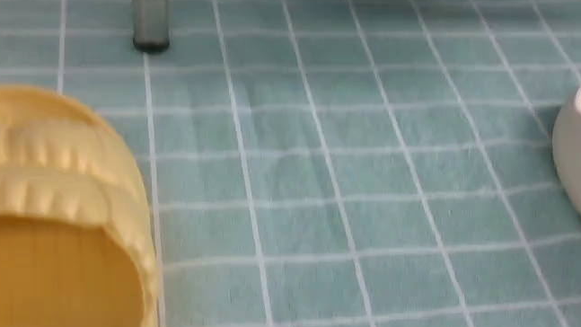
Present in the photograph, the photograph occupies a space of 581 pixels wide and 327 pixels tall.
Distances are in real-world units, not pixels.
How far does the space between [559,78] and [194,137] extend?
253 millimetres

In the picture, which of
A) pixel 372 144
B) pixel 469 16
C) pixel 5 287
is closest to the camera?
pixel 5 287

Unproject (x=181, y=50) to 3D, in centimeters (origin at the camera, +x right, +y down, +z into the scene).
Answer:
(-6.7, -7.0, 51.7)

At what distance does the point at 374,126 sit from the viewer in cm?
48.4

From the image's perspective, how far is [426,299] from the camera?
391mm

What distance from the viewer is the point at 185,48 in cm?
52.1

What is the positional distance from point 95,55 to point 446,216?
9.15 inches

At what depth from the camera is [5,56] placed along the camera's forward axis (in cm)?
49.5

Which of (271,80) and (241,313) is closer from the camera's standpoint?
(241,313)

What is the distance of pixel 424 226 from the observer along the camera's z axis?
0.43 meters

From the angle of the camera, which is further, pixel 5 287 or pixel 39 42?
pixel 39 42

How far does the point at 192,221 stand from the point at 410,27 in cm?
23.8

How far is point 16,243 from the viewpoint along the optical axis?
1.233 ft

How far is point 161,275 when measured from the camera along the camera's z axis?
15.23 inches

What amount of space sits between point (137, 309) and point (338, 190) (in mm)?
139

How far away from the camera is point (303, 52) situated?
20.92 inches

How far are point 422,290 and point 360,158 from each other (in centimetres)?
9.7

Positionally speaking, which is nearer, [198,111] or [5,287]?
[5,287]

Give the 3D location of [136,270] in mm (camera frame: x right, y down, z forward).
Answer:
(-67, 47, 362)

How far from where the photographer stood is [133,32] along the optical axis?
50.9 cm

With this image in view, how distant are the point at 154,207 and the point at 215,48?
0.14m

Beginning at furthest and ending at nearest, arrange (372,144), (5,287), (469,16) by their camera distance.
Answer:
(469,16) > (372,144) > (5,287)

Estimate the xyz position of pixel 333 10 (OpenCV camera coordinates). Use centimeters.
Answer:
(3.0, -10.7, 57.1)
